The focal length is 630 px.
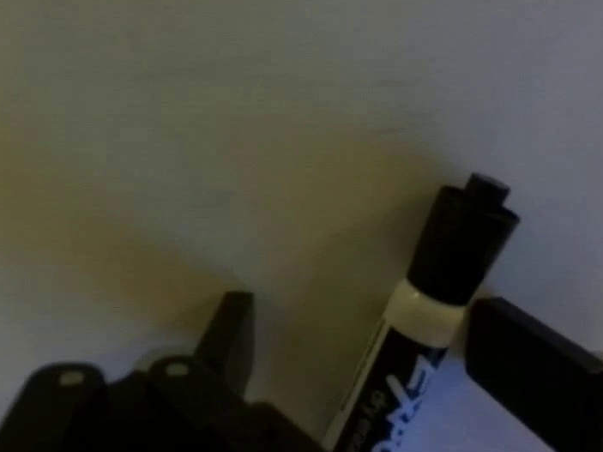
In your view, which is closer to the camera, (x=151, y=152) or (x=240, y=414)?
(x=240, y=414)

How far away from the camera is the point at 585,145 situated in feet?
0.501

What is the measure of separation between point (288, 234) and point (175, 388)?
0.055 meters

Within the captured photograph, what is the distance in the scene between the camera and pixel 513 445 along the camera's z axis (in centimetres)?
18.3

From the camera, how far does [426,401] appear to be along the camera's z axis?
0.578ft

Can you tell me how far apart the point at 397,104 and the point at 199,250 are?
6.0 cm

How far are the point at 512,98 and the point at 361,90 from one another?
0.112 feet

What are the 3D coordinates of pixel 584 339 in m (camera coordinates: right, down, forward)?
(0.074, 0.030, 0.172)

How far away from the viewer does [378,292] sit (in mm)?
164

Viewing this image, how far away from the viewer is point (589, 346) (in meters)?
0.172

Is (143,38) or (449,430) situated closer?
(143,38)

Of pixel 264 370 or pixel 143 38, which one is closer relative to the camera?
pixel 143 38

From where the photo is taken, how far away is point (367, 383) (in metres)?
0.156

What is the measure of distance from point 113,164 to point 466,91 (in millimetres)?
84

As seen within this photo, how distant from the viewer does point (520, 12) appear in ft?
0.463

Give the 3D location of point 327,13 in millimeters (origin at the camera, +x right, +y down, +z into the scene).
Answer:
(5, -46, 139)

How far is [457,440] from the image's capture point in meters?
0.182

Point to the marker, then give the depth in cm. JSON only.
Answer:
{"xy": [421, 321], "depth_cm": 14.9}
